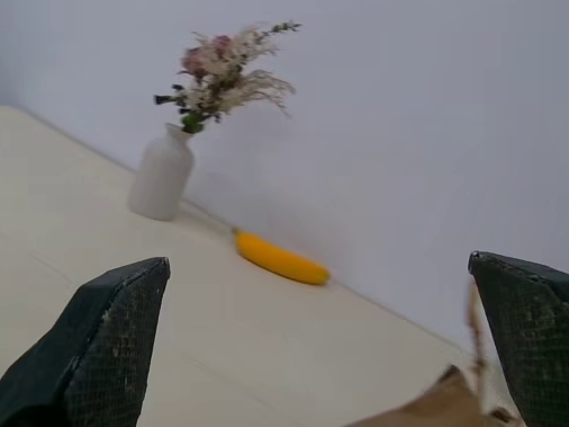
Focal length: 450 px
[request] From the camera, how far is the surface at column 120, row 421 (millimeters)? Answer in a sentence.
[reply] I'd estimate 72 mm.
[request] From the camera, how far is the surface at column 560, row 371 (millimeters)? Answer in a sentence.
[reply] I'd estimate 71 mm.
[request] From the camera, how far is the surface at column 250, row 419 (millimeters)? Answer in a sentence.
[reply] I'd estimate 335 mm.
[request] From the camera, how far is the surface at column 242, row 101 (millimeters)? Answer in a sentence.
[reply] I'd estimate 634 mm.
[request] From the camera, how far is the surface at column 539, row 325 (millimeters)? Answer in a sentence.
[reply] I'd estimate 77 mm.
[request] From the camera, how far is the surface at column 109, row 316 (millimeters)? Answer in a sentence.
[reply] I'd estimate 70 mm.
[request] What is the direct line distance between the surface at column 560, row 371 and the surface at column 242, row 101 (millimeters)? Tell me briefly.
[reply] 601 mm
